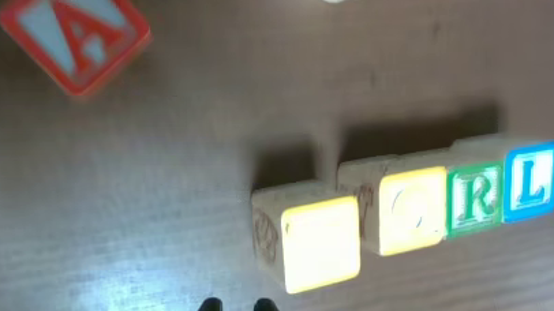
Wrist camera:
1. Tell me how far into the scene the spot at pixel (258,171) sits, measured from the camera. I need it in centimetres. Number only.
18
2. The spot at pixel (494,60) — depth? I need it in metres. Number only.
0.22
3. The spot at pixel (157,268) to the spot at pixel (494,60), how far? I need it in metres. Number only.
0.18
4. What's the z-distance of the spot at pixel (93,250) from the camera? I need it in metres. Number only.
0.15
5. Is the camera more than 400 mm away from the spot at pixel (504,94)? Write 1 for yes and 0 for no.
0
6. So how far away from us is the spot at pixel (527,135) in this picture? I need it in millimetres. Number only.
234
